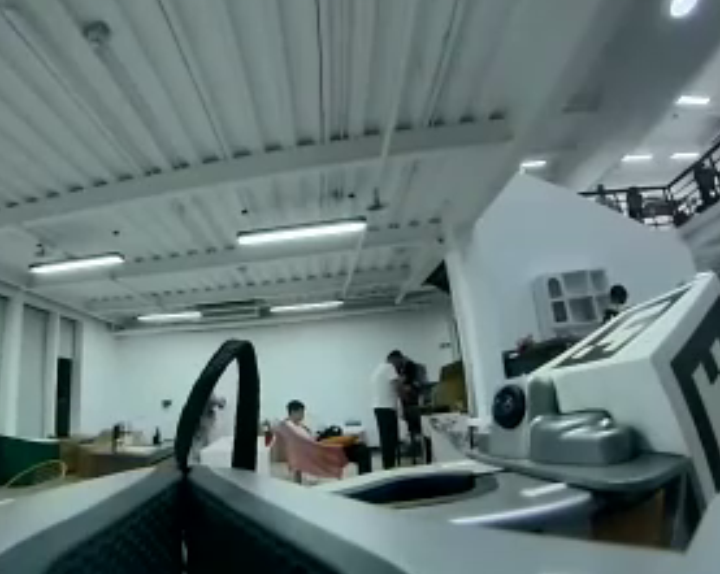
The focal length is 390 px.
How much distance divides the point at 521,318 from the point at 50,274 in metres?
5.462

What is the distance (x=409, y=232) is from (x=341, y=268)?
3.083ft

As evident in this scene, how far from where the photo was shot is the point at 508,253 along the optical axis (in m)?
4.969

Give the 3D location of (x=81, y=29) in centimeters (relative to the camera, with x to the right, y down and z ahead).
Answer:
(-117.4, -126.5, 131.2)

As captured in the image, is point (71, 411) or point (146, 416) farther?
point (146, 416)

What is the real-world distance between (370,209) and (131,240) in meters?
2.420

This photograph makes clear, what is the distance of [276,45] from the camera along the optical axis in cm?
185.7

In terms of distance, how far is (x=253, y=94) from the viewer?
84.78 inches

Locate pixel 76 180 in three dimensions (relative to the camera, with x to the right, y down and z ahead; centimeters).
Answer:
(-207.3, -85.4, 237.3)

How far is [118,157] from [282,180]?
1348 millimetres

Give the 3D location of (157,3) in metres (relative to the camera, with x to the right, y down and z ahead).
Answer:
(-0.784, -1.314, 1.375)

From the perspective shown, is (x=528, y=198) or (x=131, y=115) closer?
(x=131, y=115)

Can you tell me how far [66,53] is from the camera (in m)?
1.383

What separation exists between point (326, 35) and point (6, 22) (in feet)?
5.255

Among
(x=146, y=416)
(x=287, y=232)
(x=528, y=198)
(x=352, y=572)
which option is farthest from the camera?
(x=528, y=198)

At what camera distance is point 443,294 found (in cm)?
573.3

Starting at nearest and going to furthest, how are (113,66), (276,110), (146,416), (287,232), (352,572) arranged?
(352,572) → (113,66) → (276,110) → (287,232) → (146,416)

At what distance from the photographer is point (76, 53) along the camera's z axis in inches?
55.74

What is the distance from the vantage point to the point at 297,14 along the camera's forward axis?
1708 millimetres

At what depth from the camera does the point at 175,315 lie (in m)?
4.365

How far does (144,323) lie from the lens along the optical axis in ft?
14.151

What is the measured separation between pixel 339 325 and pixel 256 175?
298.4 centimetres

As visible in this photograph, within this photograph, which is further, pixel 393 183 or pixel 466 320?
pixel 466 320
